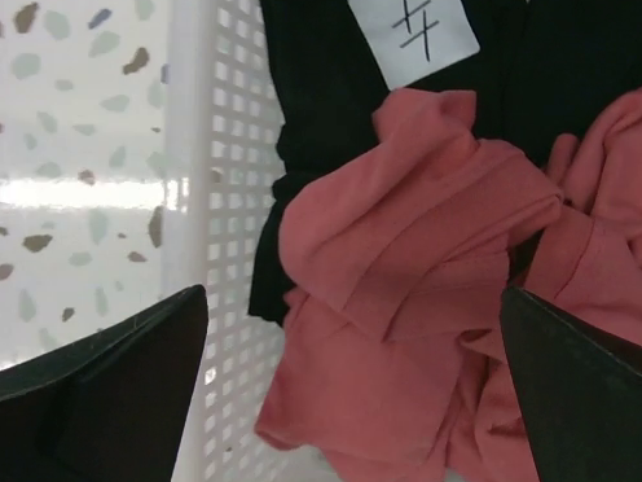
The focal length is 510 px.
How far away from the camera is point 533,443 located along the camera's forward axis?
12.0cm

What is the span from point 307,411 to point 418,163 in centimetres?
13.5

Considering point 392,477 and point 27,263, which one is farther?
point 27,263

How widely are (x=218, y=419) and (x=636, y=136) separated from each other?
0.225 meters

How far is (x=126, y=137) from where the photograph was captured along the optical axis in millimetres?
310

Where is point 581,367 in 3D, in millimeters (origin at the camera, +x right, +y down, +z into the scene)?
(49, 24, 93)

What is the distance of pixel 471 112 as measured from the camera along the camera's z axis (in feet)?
0.662

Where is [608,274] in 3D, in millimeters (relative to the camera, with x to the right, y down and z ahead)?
(118, 13, 199)

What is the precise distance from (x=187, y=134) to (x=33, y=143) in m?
0.176

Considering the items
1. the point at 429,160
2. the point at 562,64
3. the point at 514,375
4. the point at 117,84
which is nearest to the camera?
the point at 514,375

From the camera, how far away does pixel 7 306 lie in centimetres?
33.0

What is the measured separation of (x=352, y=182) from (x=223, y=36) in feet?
0.250

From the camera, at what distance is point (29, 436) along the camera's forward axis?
0.235 ft

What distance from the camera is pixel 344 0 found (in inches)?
9.33

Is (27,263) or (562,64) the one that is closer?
(562,64)

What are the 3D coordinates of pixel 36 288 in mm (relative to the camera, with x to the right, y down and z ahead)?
(-176, 29, 326)

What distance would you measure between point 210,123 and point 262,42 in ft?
0.164

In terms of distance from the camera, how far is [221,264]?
0.218m

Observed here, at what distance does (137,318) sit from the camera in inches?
4.67

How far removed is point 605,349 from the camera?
0.300ft

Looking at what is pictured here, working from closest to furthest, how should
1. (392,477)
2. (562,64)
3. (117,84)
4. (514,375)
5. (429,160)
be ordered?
(514,375) < (429,160) < (562,64) < (392,477) < (117,84)

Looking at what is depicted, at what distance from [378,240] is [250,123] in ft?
0.258
